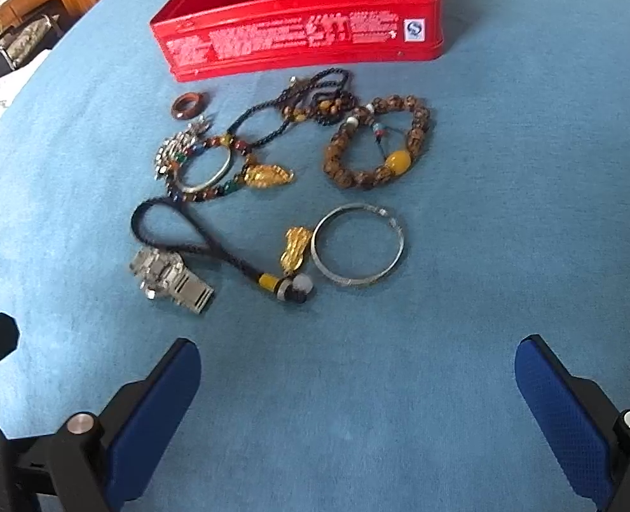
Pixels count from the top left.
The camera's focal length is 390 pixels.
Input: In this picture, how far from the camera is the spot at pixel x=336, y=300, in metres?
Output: Roughly 0.191 m.
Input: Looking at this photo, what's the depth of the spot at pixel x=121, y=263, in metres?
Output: 0.231 m, roughly.
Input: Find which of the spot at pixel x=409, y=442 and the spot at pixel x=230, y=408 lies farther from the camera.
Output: The farther one is the spot at pixel x=230, y=408.
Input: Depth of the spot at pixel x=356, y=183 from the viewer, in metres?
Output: 0.221 m from the camera.
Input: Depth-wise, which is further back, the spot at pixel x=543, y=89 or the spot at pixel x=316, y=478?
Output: The more distant is the spot at pixel x=543, y=89.
